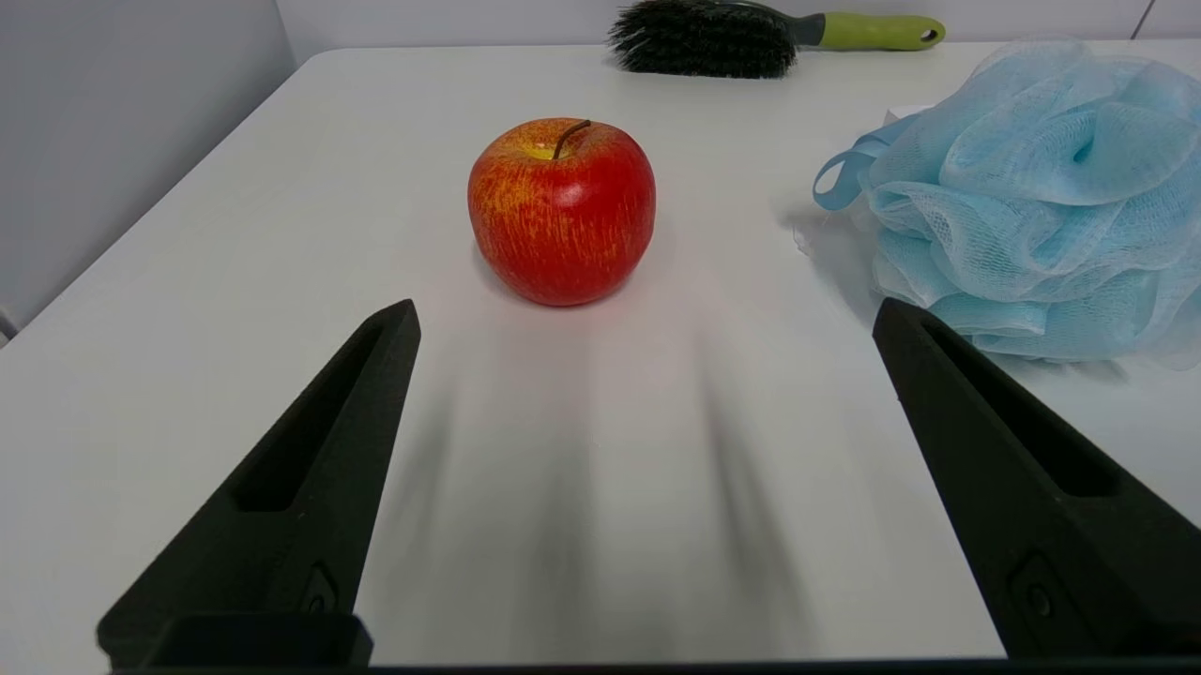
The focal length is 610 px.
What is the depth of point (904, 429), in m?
0.22
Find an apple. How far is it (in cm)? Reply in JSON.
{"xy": [562, 211], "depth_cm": 23.5}
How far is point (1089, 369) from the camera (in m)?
0.24
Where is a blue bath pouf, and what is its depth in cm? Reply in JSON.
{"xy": [1023, 198], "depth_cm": 20.1}
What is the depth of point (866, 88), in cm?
48.6
